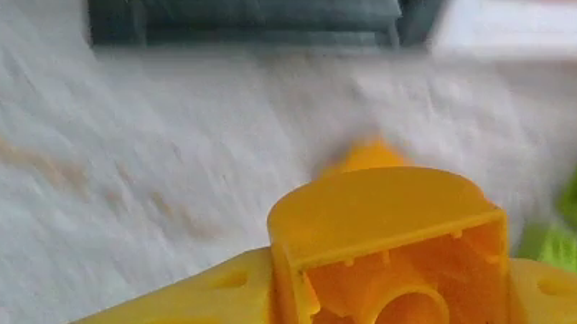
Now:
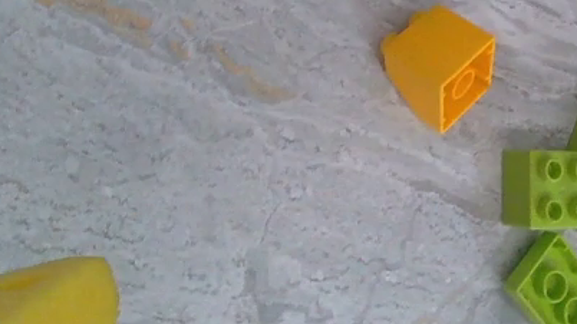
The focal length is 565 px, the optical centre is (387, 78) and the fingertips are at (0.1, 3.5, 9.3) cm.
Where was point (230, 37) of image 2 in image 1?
[166, 180]
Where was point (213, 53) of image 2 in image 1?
[148, 197]
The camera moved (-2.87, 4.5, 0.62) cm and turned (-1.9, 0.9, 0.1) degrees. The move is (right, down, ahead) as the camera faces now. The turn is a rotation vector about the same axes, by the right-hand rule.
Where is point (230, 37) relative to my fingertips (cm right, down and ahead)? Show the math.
Match in image 1: (166, 180)
Lens distortion: small
With the camera's turn undone = (166, 180) rotated by (1.9, -0.9, -0.1) degrees = (157, 162)
Parallax in y = 162 − 37 = 125 px
Pixels from centre = 162 − 78 = 84 px
Depth = (focal length × move down − pixels from centre × move ahead) / parallax = (565 × 4.5 − 84 × 0.62) / 125 = (2542.5 − 52.08) / 125 = 2490.42 / 125 = 19.9 cm
Right of the camera = (x − centre x) × depth / focal length = (230 − 387) × 19.9 / 565 = -5.5 cm
Down from the camera = (y − centre y) × depth / focal length = (37 − 78) × 19.9 / 565 = -1.4 cm
Offset = (right, down, depth) − fingertips = (-5.5, -1.4, 19.9) − (0.1, 3.5, 9.3) = (-5.6, -4.9, 10.6) cm
Is that point where the fingertips would close? no
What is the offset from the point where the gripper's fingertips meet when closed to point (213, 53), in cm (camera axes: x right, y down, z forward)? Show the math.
Match in image 1: (148, 197)
Lens distortion: small
With the camera's turn undone = (148, 197) rotated by (1.9, -0.9, -0.1) degrees = (139, 179)
Parallax in y = 179 − 53 = 126 px
Pixels from centre = 179 − 78 = 101 px
Depth = (focal length × move down − pixels from centre × move ahead) / parallax = (565 × 4.5 − 101 × 0.62) / 126 = (2542.5 − 62.62) / 126 = 2479.88 / 126 = 19.7 cm
Right of the camera = (x − centre x) × depth / focal length = (213 − 387) × 19.7 / 565 = -6.1 cm
Down from the camera = (y − centre y) × depth / focal length = (53 − 78) × 19.7 / 565 = -0.9 cm
Offset = (right, down, depth) − fingertips = (-6.1, -0.9, 19.7) − (0.1, 3.5, 9.3) = (-6.2, -4.4, 10.4) cm
Is that point where the fingertips would close? no
